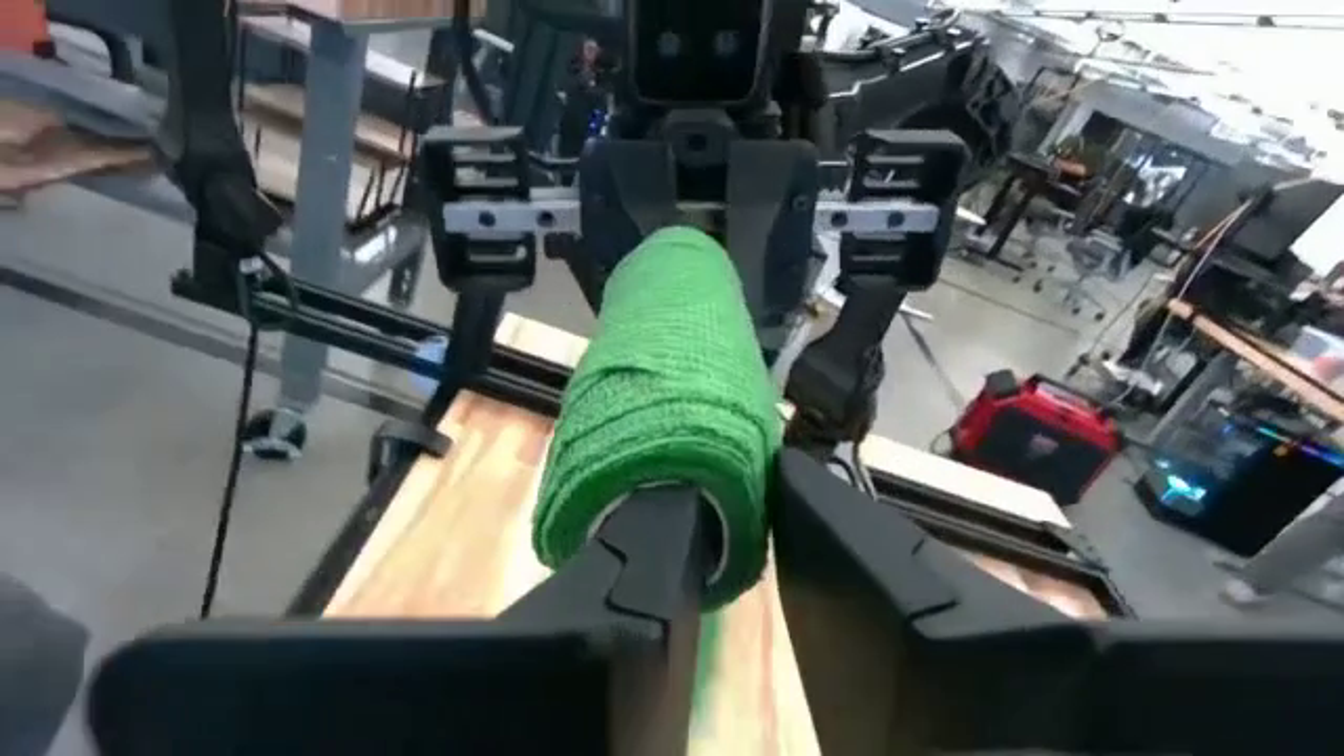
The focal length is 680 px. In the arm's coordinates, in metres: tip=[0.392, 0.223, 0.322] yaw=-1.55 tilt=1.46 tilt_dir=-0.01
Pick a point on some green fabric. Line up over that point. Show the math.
Green fabric: at (668, 418)
Spot straight below the gripper: (736, 488)
Offset right in the picture ≈ -0.016 m
Offset up in the picture ≈ -0.008 m, after correcting for the viewing angle (in raw pixels, the point is above the landing spot)
Picture right, in the arm's axes = (cos(yaw), sin(yaw)) = (cos(-1.55), sin(-1.55)) = (0.021, -1.000)
Picture up, in the arm's axes = (-sin(yaw), cos(yaw)) = (1.000, 0.021)
Move = offset right × picture right + offset up × picture up = -0.016 × (0.021, -1.000) + (-0.008) × (1.000, 0.021) = (-0.008, 0.016) m
Goal = tip + move = (0.392, 0.223) + (-0.008, 0.016) = (0.384, 0.239) m
Distance to move = √((-0.008)² + 0.016²) = 0.018 m
Already lined up (within 0.02 m)? 0.018 < 0.02, so yes
